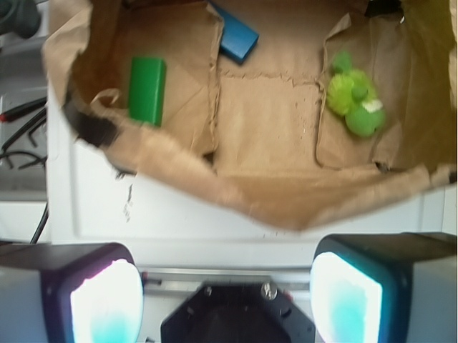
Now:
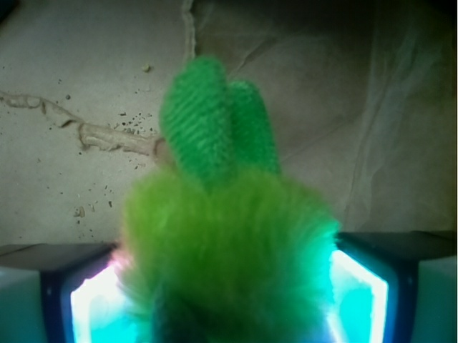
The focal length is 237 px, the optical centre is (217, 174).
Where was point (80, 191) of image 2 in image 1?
[296, 102]
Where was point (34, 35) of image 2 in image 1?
[271, 62]
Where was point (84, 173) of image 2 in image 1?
[296, 97]
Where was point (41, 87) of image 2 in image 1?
[278, 77]
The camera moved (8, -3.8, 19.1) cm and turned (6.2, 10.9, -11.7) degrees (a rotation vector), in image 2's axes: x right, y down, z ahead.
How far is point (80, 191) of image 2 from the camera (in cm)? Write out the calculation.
In image 1: (296, 102)
Lens distortion: small
With the camera's turn undone = (296, 102) rotated by (-6.2, -10.9, 11.7) degrees = (257, 144)
Disparity in x = 257 - 80 = 177 px
Pixels from centre = 257 - 217 = 40 px
Depth = (focal length * move right - pixels from centre * move ahead) / disparity = (237 * 8 - 40 * 19.1) / 177 = (1896 - 764) / 177 = 1132 / 177 = 6.4 cm
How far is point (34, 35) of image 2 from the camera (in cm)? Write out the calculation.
In image 1: (271, 62)
Lens distortion: too large to triangulate
Estimated depth: about 6.1 cm
